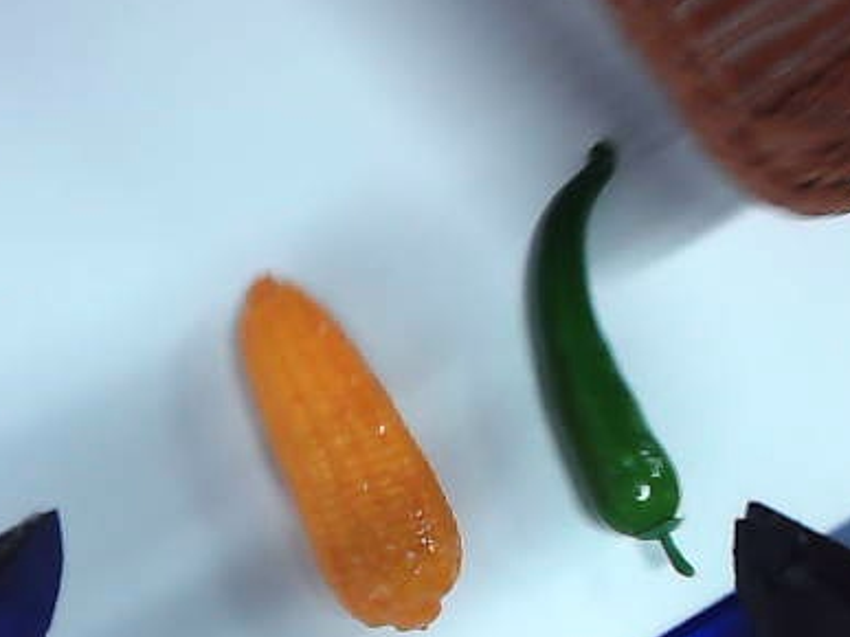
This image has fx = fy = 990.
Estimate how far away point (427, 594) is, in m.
0.32
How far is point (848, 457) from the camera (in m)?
0.39
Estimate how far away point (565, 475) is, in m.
0.38
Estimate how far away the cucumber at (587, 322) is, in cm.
38.3
